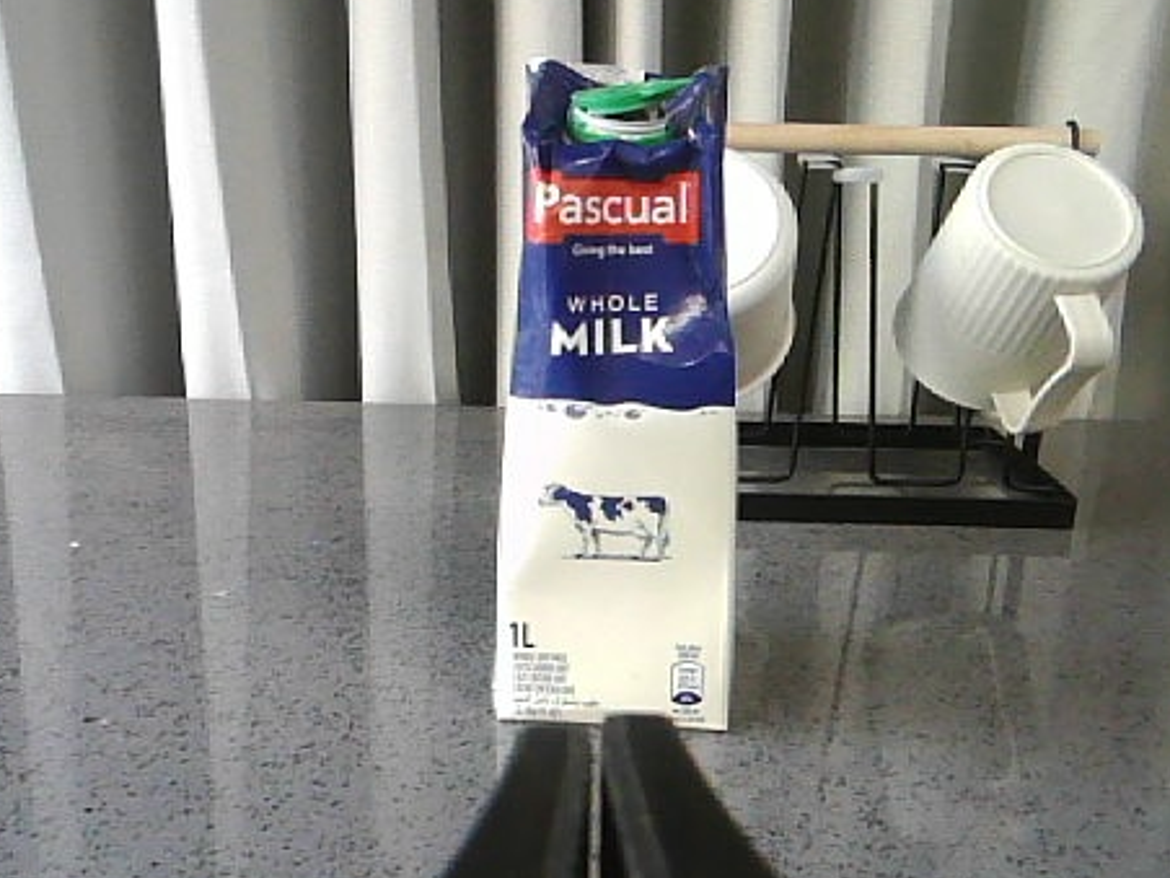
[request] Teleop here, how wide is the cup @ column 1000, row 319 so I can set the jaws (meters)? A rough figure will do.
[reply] 0.08
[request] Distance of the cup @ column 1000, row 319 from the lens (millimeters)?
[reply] 546
